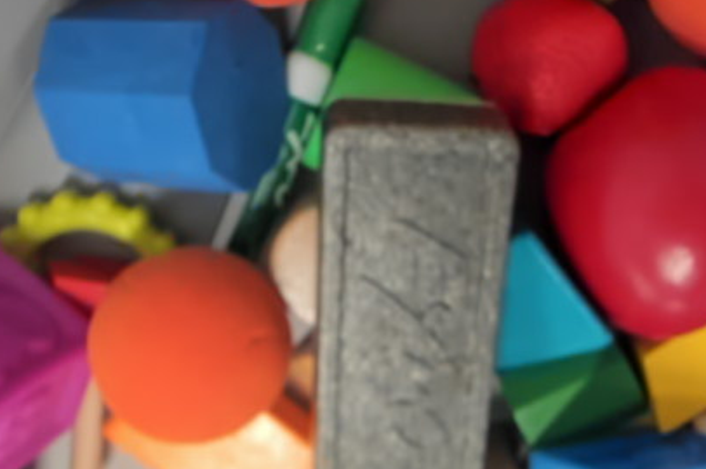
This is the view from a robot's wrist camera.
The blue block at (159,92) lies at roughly 23.0 cm from the camera.
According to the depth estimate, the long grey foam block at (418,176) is 22.7 cm from the camera.
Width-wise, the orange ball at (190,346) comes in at 5.5 cm.
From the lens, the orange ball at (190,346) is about 24.1 cm away.
